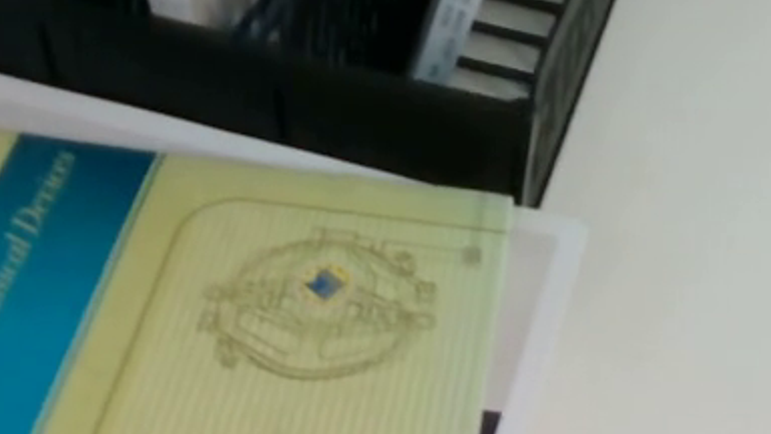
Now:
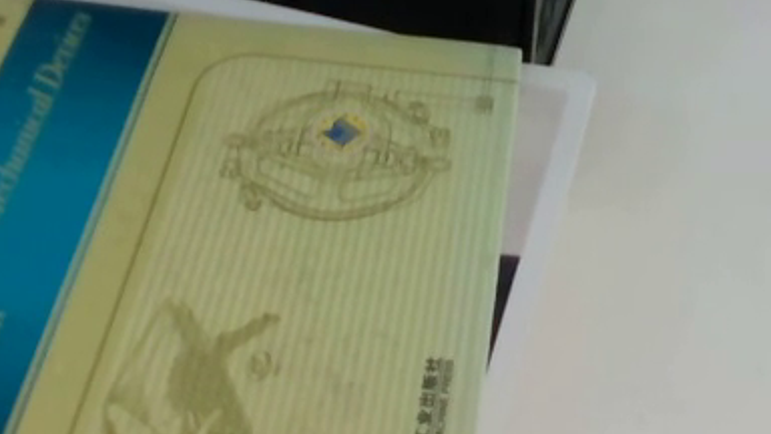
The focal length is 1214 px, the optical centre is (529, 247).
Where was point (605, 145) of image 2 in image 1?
[597, 284]
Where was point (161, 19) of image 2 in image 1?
[147, 160]
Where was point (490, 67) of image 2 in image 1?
[480, 216]
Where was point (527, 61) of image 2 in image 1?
[518, 204]
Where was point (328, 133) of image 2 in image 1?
[311, 285]
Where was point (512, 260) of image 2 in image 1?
[494, 417]
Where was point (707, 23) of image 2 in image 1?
[705, 157]
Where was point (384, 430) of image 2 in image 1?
out of view
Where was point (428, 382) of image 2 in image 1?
out of view
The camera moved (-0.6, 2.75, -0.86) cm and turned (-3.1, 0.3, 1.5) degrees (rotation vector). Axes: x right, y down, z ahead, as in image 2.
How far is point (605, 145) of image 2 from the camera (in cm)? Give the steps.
Match in image 1: (597, 284)
Lens distortion: small
With the camera's turn undone = (597, 284) rotated by (3.1, -0.3, -1.5) degrees = (591, 217)
Disparity in y = 217 − 145 = 72 px
Pixels from centre = 217 − 247 = -30 px
Depth = (focal length × move down − pixels from centre × move ahead) / disparity = (1214 × 2.75 − (-30) × (-0.86)) / 72 = (3338.5 − 25.8) / 72 = 3312.7 / 72 = 46.0 cm
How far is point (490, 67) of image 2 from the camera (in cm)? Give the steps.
Match in image 1: (480, 216)
Lens distortion: small
With the camera's turn undone = (480, 216) rotated by (3.1, -0.3, -1.5) degrees = (472, 151)
Disparity in y = 151 − 67 = 84 px
Pixels from centre = 151 − 247 = -96 px
Depth = (focal length × move down − pixels from centre × move ahead) / disparity = (1214 × 2.75 − (-96) × (-0.86)) / 84 = (3338.5 − 82.56) / 84 = 3255.94 / 84 = 38.8 cm
